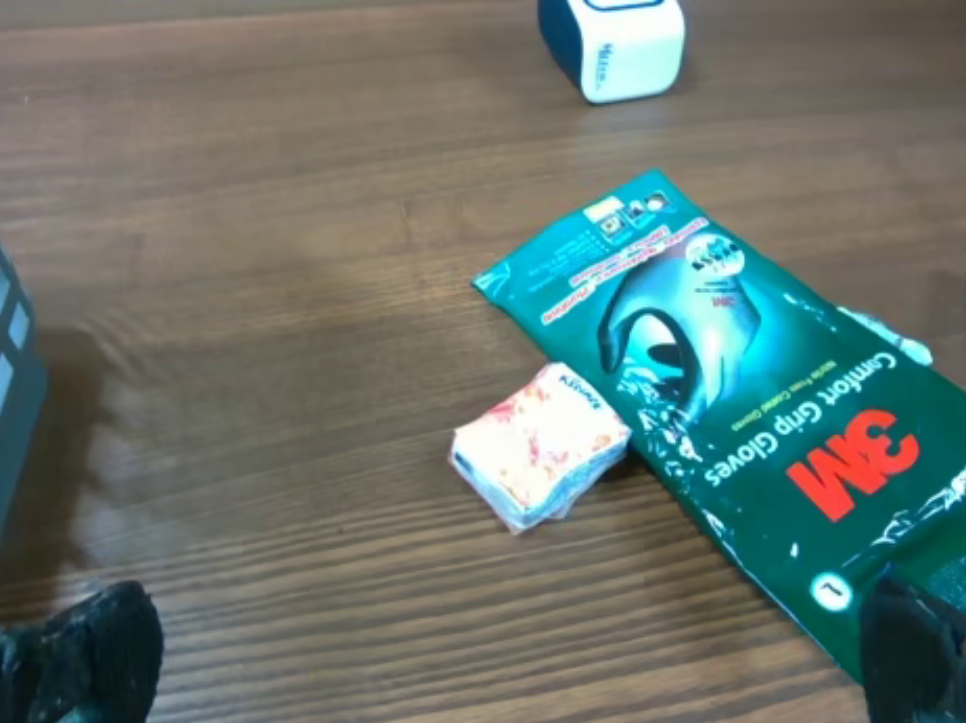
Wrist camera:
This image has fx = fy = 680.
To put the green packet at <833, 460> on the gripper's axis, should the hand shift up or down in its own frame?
down
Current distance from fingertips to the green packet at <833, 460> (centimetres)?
25.2
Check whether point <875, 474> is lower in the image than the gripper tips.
no
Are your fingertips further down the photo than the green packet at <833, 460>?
yes
